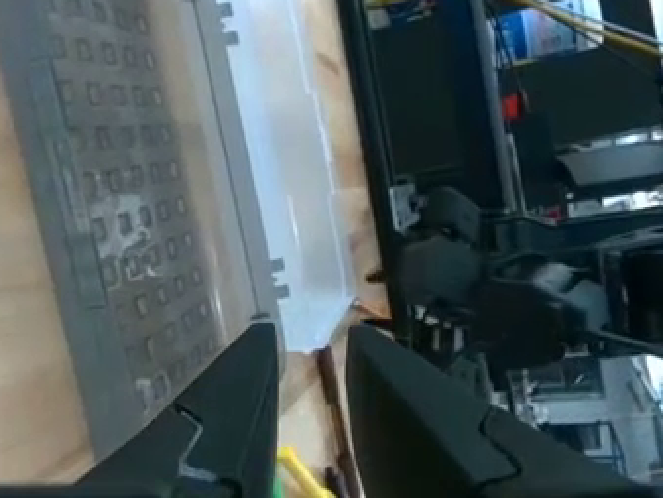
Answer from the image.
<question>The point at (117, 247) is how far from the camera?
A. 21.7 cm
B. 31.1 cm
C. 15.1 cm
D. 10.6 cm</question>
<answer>A.</answer>
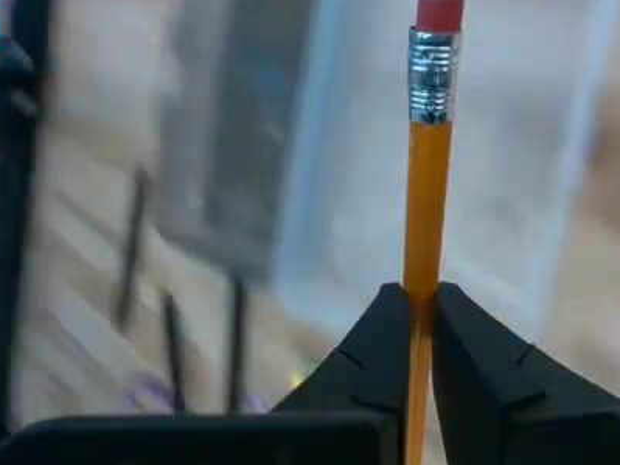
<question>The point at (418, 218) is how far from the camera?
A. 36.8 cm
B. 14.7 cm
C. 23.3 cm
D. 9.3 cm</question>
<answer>D.</answer>
